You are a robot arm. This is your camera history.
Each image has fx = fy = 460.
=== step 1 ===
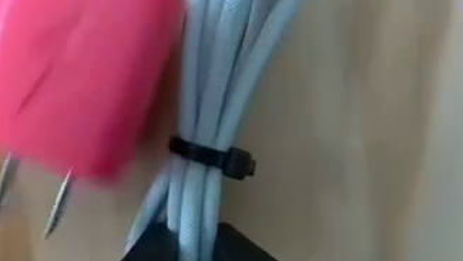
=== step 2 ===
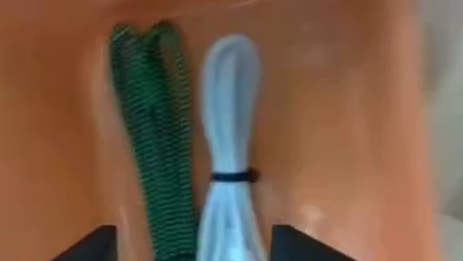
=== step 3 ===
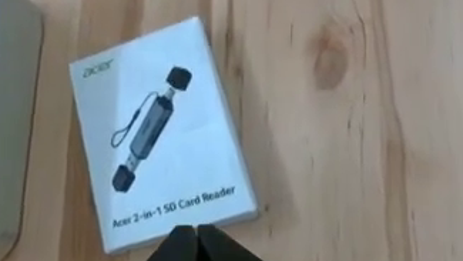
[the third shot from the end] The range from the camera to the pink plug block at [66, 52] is 0.074 m.
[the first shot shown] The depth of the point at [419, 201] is 0.121 m.
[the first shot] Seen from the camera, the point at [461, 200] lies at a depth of 0.123 m.
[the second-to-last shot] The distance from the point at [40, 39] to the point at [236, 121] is 0.083 m.
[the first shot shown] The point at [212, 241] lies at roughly 0.095 m from the camera.
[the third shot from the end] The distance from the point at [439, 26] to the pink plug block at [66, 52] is 0.088 m.
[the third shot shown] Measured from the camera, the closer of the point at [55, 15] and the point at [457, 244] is the point at [457, 244].
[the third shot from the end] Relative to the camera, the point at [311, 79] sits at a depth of 0.114 m.
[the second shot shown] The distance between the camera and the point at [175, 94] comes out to 0.197 m.
